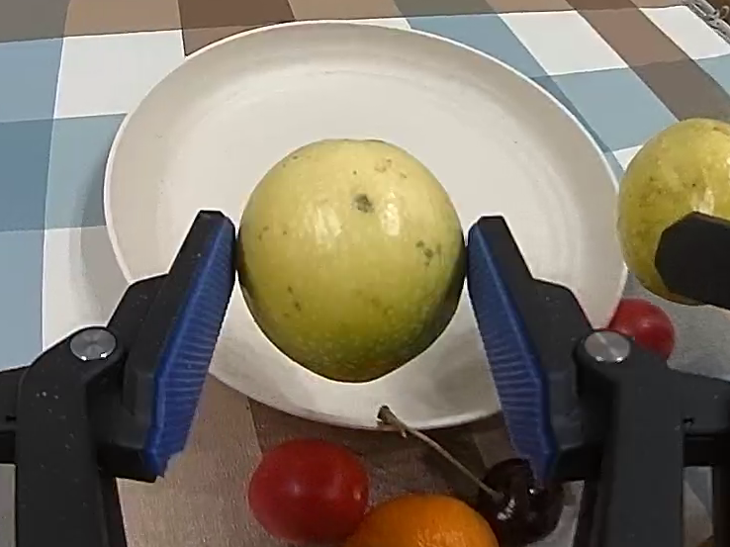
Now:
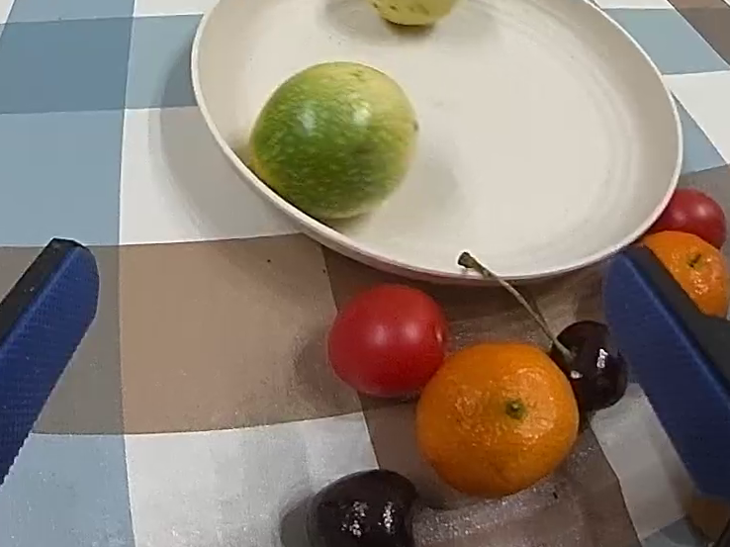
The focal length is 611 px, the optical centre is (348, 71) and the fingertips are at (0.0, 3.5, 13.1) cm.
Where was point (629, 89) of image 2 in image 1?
[573, 178]
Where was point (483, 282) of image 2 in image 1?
[402, 434]
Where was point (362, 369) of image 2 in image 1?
[283, 523]
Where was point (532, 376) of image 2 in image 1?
[449, 537]
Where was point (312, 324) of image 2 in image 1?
[234, 468]
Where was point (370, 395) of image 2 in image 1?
[292, 544]
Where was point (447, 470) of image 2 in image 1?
out of view
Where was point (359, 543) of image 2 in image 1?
out of view
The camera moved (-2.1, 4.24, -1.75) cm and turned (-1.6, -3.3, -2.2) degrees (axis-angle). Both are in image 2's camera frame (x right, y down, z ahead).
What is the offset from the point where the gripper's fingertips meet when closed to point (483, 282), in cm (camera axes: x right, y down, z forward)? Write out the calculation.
Match in image 1: (402, 434)
Lens distortion: too large to triangulate
Depth ≈ 19.5 cm
Right of the camera ≈ 4.6 cm
Down from the camera ≈ 7.2 cm
Offset = (right, down, depth) - fingertips = (4.6, 7.2, 19.5) - (0.0, 3.5, 13.1) = (4.6, 3.7, 6.4) cm
Between the fingers? no
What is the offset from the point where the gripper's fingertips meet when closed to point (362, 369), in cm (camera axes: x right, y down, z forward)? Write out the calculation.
Match in image 1: (283, 523)
Lens distortion: too large to triangulate
Depth ≈ 16.8 cm
Right of the camera ≈ 0.4 cm
Down from the camera ≈ 9.0 cm
Offset = (right, down, depth) - fingertips = (0.4, 9.0, 16.8) - (0.0, 3.5, 13.1) = (0.4, 5.5, 3.7) cm
Between the fingers? no
